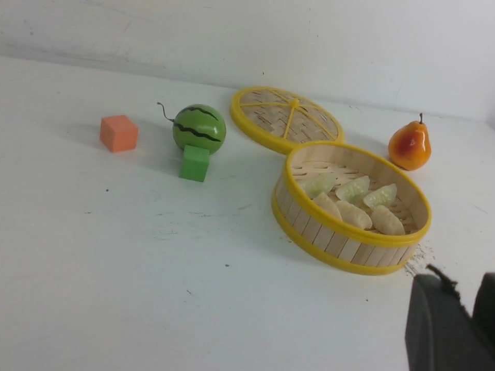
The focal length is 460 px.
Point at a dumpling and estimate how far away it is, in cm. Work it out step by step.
Location: (353, 215)
Edge pixels: (337, 208), (372, 225)
Span in pixels = sqrt((372 - 337)^2 + (225 - 208)^2) = 39 px
Physical span ≈ 5.1 cm
Distance from the camera = focal length * physical span / span in pixels = 460 * 5.1 / 39 = 60.2 cm
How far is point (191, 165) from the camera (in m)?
0.64
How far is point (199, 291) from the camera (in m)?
0.50
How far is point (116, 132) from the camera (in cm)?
62.5
